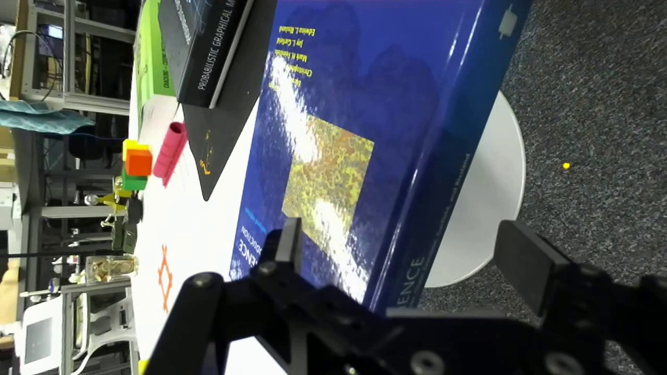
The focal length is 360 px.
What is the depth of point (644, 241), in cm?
69.9
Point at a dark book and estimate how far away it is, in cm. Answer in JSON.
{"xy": [202, 24], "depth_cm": 38.8}
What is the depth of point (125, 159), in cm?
88.8
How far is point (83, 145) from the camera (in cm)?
384.8
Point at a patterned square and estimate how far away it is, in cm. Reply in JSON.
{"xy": [332, 151], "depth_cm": 21.5}
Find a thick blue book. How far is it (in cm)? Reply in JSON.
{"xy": [387, 66], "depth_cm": 18.1}
